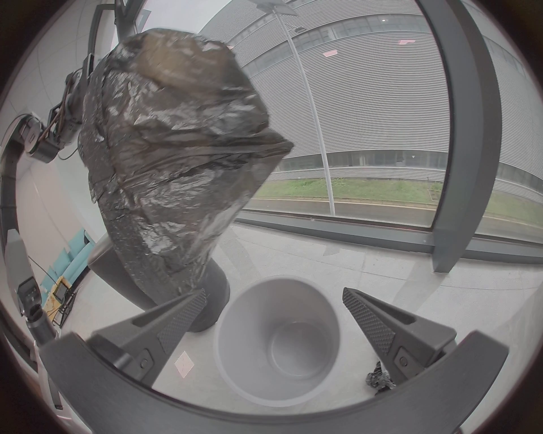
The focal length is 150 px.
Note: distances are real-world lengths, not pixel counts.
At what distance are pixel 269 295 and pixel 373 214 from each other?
0.50m

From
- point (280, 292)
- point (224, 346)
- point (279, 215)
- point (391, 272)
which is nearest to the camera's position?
point (224, 346)

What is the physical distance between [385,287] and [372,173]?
14.94 inches

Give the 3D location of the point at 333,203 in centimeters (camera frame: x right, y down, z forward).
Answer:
(26.1, -6.2, 59.4)

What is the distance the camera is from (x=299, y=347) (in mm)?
328

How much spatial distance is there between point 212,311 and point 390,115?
839 millimetres

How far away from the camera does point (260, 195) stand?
82.4 cm

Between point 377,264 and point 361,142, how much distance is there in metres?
0.42

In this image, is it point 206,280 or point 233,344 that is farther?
point 206,280

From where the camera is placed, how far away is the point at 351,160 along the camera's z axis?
17.62 inches

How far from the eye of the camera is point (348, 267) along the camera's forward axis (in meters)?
0.48

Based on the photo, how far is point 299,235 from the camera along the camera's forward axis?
70.0cm

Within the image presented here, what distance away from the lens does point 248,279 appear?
0.59 meters

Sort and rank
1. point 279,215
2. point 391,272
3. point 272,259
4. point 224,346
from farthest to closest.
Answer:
point 279,215 > point 272,259 > point 391,272 > point 224,346

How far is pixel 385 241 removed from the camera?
1.512ft

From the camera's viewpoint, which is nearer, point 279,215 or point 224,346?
point 224,346

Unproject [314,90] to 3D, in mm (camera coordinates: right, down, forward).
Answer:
(135, -397, 359)

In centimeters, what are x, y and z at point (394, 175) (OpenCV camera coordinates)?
(40.7, -14.1, 38.7)

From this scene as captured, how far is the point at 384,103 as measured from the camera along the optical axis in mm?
279

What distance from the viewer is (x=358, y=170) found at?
17.86 inches

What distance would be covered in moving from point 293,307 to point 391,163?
0.52m

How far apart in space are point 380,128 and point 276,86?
366 mm
